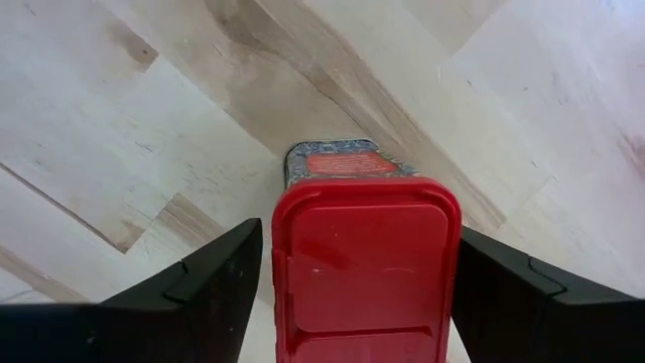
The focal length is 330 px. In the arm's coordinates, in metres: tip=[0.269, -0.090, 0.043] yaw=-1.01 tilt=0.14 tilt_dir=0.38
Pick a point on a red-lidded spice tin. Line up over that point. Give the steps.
Red-lidded spice tin: pixel (365, 256)
Going straight down, the gripper lands at: (352, 234)
Gap right in the picture ≈ 0.000 m
Gap up in the picture ≈ 0.007 m, ignoring height (the point only appears below the landing spot because of the viewpoint)
Picture right, in the arm's axes = (cos(yaw), sin(yaw)) = (cos(-1.01), sin(-1.01)) = (0.532, -0.847)
Picture up, in the arm's axes = (-sin(yaw), cos(yaw)) = (0.847, 0.532)
Move = gap right * picture right + gap up * picture up = 0.000 * (0.532, -0.847) + 0.007 * (0.847, 0.532) = (0.006, 0.004) m
New position = tip + move = (0.269, -0.090) + (0.006, 0.004) = (0.275, -0.086) m
Distance to move = sqrt(0.006^2 + 0.004^2) = 0.007 m
Lined up before moving (within 0.02 m)? 0.007 < 0.02, so yes
